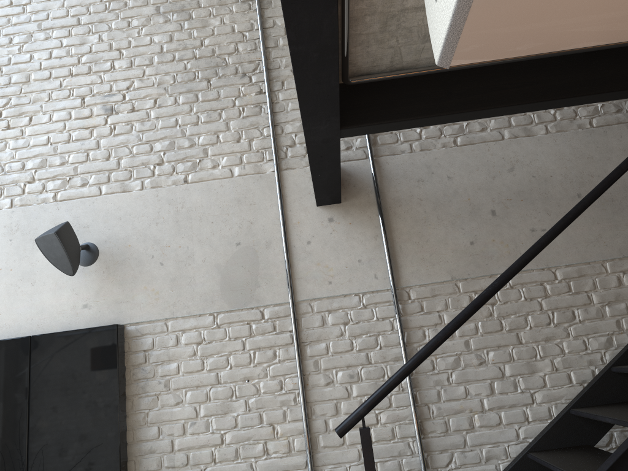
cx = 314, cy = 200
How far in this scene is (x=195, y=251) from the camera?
3.15 metres

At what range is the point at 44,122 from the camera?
3.44 m

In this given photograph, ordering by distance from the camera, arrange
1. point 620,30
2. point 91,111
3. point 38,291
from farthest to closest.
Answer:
point 91,111
point 38,291
point 620,30

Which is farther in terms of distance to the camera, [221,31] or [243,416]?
[221,31]

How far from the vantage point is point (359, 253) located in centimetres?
309

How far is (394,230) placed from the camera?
3.12 m

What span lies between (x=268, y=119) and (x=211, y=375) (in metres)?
1.54

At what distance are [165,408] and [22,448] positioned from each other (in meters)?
0.73

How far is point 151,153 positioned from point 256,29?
1062mm

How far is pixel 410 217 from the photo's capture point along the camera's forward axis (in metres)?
3.14

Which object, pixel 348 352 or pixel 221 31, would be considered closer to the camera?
pixel 348 352

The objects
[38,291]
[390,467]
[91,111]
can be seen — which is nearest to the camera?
[390,467]

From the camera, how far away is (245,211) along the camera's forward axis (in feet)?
10.5

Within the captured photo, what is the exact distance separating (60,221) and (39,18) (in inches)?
57.5

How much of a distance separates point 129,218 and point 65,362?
0.86 metres

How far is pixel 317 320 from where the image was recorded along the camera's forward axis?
300 cm

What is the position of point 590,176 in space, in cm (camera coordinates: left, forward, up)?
(-160, 315, 14)

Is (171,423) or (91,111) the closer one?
(171,423)

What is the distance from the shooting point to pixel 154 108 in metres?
3.43

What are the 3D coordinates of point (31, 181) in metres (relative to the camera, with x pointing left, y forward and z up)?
(1.74, 3.35, 0.11)

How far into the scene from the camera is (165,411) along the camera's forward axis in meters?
2.91

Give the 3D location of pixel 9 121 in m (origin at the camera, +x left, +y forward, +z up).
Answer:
(1.94, 3.46, 0.50)

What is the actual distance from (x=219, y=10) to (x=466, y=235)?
2.16 m
